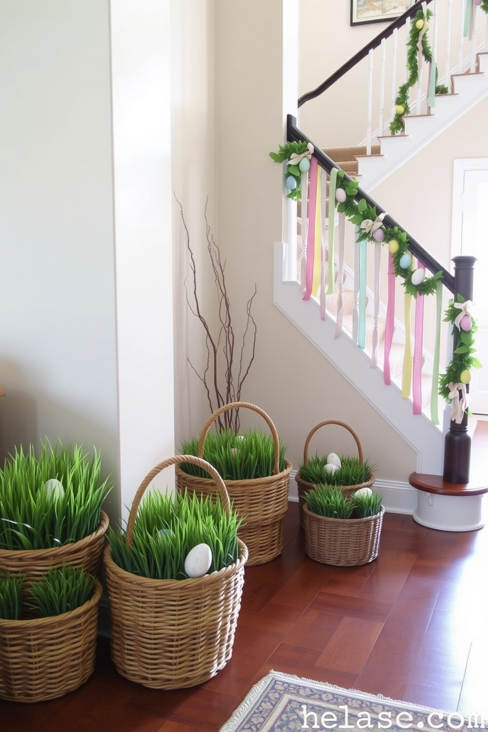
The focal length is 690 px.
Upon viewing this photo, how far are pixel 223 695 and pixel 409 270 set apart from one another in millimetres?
2046

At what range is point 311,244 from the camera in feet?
11.1

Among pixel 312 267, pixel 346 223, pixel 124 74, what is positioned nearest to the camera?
pixel 124 74

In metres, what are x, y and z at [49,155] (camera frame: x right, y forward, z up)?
(-0.57, 2.02, 0.62)

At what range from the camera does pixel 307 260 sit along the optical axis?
3375 millimetres

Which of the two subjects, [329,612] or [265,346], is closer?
[329,612]

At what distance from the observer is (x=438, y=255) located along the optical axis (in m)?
5.48

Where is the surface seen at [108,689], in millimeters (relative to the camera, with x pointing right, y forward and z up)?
(-358, 1812, -856)

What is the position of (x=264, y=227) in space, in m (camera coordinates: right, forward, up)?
(0.10, 3.47, 0.70)

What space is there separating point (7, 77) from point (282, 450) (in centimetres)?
167

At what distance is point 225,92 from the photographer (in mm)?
3475

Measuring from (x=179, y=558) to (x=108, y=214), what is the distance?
0.98 meters

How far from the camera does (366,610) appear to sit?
2297 mm

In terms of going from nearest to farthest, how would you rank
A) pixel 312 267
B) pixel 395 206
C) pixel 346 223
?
1. pixel 312 267
2. pixel 346 223
3. pixel 395 206

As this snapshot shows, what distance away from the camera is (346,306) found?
13.8 feet

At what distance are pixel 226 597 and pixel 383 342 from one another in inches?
99.7

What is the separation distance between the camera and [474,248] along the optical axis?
5465 millimetres

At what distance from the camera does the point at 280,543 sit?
275cm

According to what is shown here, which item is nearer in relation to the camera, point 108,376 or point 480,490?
point 108,376

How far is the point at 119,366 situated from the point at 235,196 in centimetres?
176

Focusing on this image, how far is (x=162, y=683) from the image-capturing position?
1.81 m

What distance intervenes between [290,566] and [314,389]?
1.03 meters

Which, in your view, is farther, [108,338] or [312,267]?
[312,267]
